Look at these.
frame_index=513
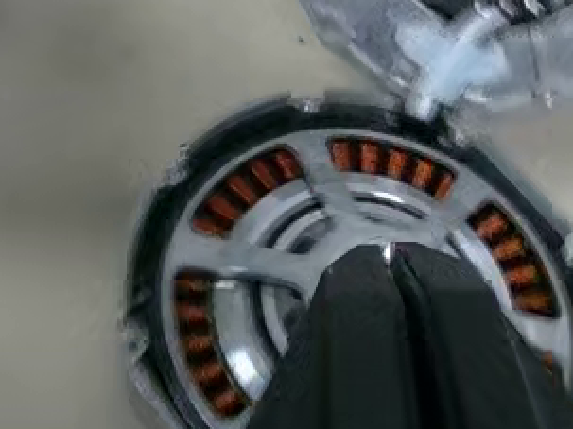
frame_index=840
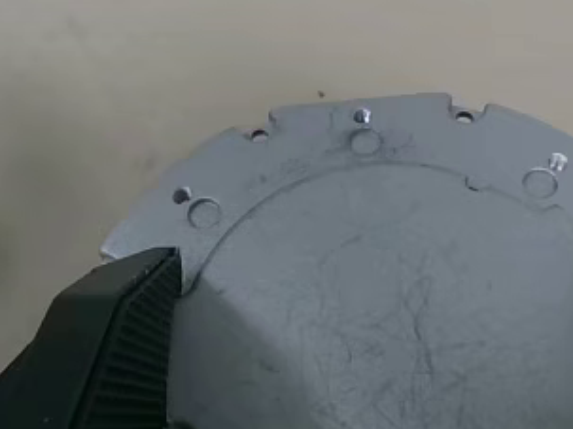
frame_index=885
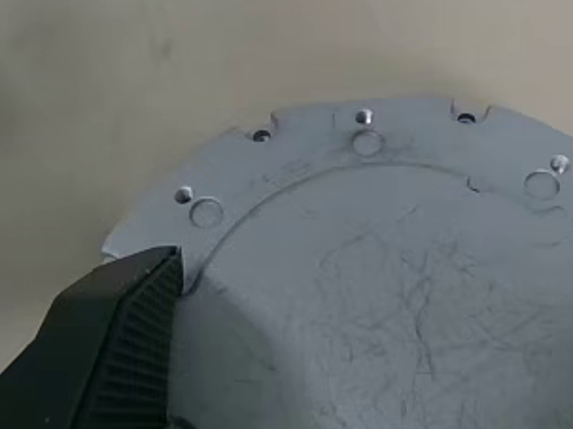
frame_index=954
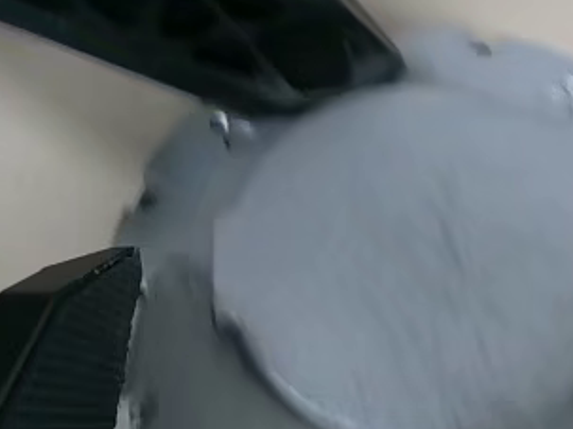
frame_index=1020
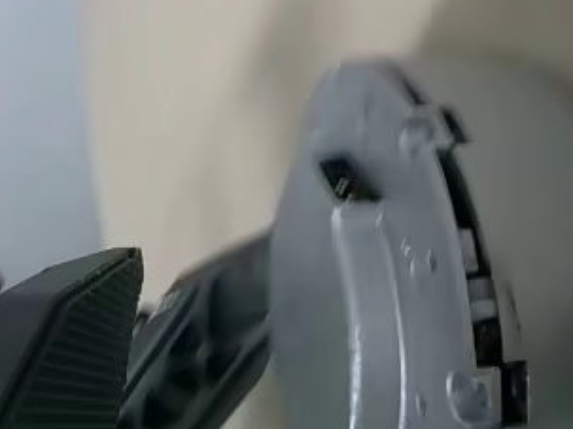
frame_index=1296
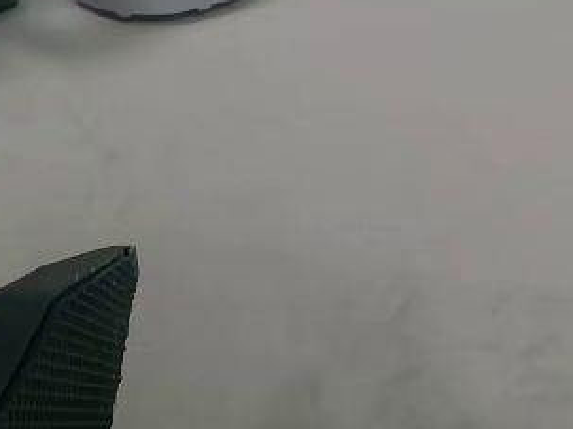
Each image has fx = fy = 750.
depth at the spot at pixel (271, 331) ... 18.9 centimetres.
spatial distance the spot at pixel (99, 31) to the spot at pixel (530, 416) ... 23.2 centimetres.
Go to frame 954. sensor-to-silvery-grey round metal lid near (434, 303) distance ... 9.7 centimetres.
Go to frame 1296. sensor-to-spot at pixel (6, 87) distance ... 28.1 centimetres.
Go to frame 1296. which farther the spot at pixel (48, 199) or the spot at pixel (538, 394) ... The spot at pixel (48, 199).
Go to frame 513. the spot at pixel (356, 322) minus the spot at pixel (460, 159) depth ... -6.2 centimetres.
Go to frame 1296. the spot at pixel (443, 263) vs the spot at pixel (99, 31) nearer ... The spot at pixel (443, 263).
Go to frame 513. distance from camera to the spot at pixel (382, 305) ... 7.6 centimetres.
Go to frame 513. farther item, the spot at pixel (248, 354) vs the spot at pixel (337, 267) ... The spot at pixel (248, 354).
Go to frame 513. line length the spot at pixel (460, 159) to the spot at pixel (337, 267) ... 5.8 centimetres.
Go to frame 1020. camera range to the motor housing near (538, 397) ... 8.6 centimetres.
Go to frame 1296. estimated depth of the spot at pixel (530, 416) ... 17.1 centimetres.
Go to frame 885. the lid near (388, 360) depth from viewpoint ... 8.9 centimetres.
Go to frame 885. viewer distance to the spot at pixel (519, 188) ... 10.0 centimetres.
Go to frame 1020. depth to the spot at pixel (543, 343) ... 8.6 centimetres.
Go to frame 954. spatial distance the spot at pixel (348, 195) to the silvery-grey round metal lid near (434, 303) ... 1.9 centimetres.
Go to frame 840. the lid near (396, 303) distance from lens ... 9.5 centimetres.
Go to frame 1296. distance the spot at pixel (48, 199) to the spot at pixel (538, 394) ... 15.1 centimetres.
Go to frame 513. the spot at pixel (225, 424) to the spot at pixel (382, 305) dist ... 5.9 centimetres.
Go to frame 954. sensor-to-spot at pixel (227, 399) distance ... 9.1 centimetres.
